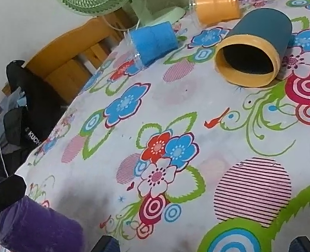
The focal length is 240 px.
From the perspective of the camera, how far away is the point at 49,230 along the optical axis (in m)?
0.184

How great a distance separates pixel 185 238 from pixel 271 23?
22.7cm

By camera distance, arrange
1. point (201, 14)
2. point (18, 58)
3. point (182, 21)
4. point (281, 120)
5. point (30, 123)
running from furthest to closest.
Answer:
point (18, 58)
point (30, 123)
point (182, 21)
point (201, 14)
point (281, 120)

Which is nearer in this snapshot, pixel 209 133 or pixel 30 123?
pixel 209 133

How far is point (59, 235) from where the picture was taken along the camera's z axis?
18.9 centimetres

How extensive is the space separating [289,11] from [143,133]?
0.319 metres

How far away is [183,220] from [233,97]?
136mm

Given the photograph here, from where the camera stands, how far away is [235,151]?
19.2 centimetres

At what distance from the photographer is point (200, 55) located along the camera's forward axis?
35.4 cm

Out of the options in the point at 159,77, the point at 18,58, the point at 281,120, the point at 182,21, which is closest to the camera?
the point at 281,120

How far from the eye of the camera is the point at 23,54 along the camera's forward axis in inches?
40.33

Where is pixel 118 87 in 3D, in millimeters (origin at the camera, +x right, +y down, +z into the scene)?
(-68, -71, 437)

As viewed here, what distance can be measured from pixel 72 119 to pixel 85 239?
0.286 metres

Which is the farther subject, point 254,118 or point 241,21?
point 241,21

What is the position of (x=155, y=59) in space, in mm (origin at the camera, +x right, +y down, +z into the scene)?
(-4, -123, 435)

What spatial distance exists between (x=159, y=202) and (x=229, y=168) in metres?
0.066

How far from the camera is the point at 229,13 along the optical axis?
0.389 metres

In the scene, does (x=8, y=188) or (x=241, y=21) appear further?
(x=241, y=21)

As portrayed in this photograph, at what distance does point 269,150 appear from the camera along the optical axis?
0.570 ft

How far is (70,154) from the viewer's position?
363 millimetres

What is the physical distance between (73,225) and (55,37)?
894 millimetres

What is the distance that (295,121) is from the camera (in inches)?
7.03

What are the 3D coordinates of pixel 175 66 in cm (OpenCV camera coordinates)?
(2.9, -9.3, 36.7)
